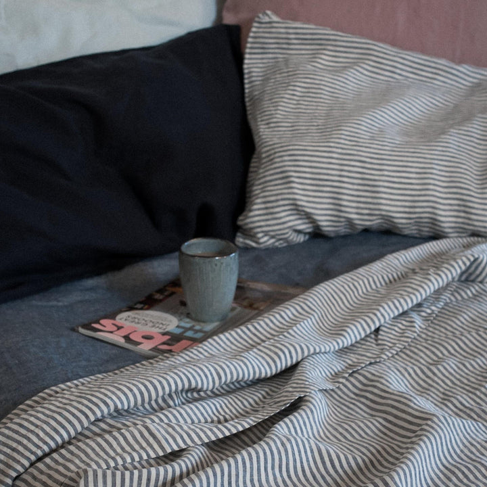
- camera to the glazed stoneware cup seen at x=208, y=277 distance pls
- It's roughly 1.21 meters from the lens.
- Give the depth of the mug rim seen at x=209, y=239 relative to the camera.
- Looks like 1.25 meters.
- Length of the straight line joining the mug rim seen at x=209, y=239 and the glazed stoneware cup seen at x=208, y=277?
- Approximately 0.07 meters.
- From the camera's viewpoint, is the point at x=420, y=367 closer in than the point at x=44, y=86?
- yep
